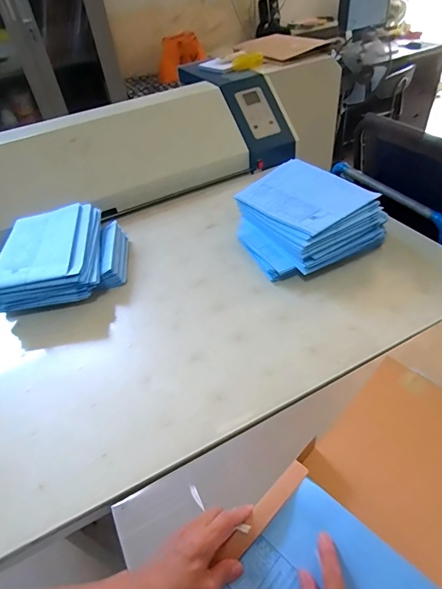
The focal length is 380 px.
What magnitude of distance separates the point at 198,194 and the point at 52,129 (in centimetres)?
49.3

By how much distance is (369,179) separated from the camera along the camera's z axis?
113.6 cm

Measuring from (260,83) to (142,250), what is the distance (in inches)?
30.08

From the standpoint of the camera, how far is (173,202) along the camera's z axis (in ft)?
4.020

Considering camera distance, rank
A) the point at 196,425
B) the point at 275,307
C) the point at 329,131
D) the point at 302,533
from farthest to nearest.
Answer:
the point at 329,131, the point at 275,307, the point at 196,425, the point at 302,533

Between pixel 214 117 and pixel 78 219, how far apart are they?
24.13 inches

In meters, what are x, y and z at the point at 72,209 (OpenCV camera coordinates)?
(-0.399, -0.227, 1.008)

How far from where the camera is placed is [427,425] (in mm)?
624

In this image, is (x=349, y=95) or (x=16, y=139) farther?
(x=349, y=95)

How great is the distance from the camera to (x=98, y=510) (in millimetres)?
558

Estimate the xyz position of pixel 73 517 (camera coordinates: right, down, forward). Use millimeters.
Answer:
(-214, 322, 544)

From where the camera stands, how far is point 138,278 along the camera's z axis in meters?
0.935

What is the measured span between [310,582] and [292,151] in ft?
3.979

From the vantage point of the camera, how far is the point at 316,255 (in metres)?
0.804

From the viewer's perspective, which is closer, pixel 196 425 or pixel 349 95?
pixel 196 425

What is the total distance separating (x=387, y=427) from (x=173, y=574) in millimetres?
427

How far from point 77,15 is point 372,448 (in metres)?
2.358

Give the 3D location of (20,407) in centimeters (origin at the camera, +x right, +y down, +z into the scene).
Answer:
(-37.7, 21.1, 70.7)

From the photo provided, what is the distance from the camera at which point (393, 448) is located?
0.635 metres

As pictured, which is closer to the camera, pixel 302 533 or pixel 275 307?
pixel 302 533

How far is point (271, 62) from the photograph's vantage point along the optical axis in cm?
138.8

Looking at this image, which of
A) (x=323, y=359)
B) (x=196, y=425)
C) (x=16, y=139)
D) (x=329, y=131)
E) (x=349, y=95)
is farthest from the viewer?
(x=349, y=95)

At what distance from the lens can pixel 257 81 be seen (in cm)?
131.8
